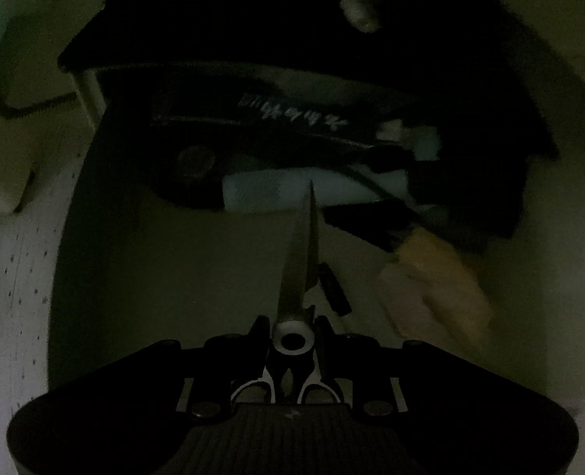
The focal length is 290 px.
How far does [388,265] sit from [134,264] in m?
0.222

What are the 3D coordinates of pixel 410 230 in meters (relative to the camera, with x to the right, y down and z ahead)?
(0.113, -0.007, 0.263)

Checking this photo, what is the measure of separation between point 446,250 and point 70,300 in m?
0.309

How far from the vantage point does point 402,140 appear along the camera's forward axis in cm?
23.8

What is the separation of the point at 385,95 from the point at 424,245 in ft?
0.455

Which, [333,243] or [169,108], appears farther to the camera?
[333,243]

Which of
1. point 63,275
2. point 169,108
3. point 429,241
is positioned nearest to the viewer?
point 63,275

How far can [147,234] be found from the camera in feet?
0.757

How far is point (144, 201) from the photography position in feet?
0.781

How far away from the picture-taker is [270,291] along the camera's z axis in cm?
23.8

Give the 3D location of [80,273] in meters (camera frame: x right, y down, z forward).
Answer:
(-0.143, 0.022, 0.157)

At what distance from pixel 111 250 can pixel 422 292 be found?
0.889 ft

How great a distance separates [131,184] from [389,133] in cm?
23.2

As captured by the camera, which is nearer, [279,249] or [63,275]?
[63,275]

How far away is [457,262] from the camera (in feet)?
0.818

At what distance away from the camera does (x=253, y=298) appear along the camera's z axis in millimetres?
233

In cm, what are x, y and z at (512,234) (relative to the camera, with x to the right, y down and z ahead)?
(23.6, -0.7, 24.7)

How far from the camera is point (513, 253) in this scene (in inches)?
9.60

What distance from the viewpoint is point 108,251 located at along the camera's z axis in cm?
19.7

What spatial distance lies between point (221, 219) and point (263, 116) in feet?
0.312

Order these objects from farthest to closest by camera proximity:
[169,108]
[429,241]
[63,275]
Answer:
[429,241], [169,108], [63,275]

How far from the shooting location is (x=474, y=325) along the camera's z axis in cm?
23.4
